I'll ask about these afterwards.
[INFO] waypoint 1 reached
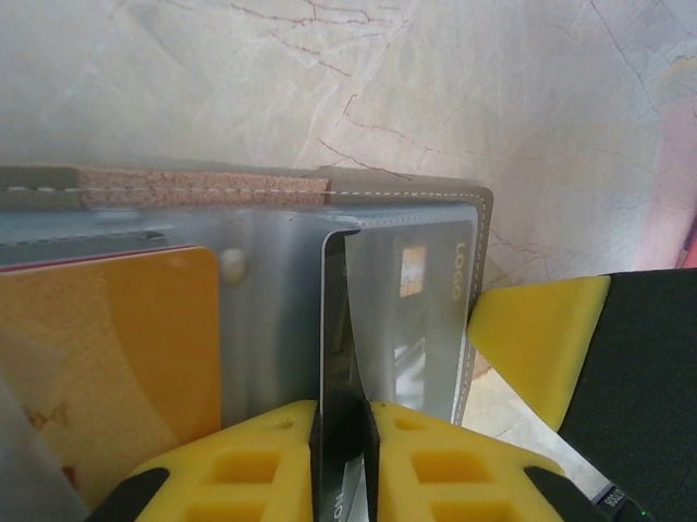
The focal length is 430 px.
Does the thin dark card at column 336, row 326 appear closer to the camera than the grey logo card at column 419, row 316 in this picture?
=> Yep
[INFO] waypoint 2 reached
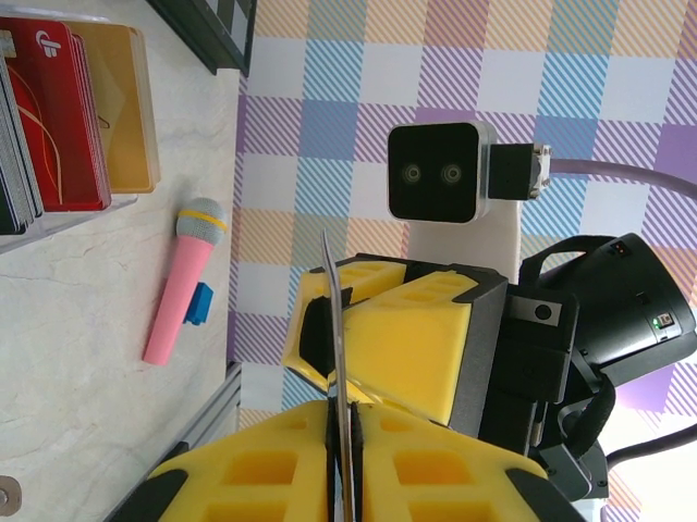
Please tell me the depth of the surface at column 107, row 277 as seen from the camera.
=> About 35.0 centimetres
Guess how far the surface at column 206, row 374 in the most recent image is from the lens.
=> About 58.8 centimetres
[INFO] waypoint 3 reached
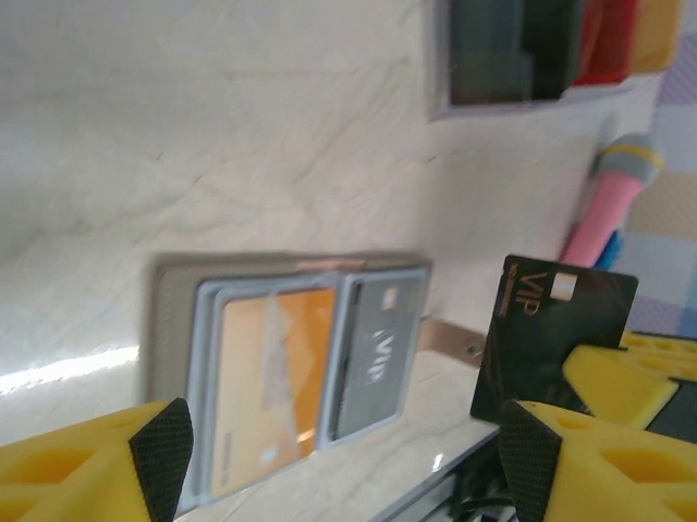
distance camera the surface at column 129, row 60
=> About 12.6 centimetres
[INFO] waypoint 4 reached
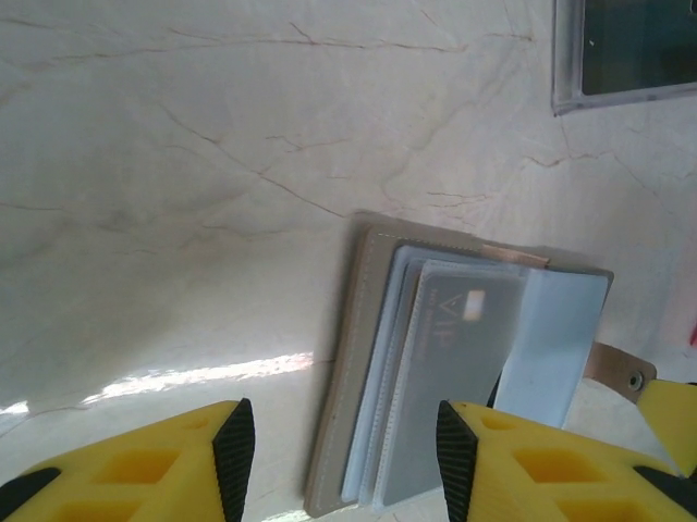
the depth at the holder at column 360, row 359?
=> About 14.7 centimetres
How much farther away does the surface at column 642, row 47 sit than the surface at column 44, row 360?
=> About 5.7 centimetres
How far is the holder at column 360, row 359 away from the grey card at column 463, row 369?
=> About 4.5 centimetres
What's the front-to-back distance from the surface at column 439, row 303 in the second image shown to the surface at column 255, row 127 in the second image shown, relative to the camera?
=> About 55.8 centimetres
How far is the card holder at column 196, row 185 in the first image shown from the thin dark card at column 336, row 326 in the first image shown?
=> About 3.5 centimetres
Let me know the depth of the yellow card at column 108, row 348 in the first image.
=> About 5.7 centimetres
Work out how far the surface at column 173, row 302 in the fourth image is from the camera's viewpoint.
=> About 11.4 centimetres
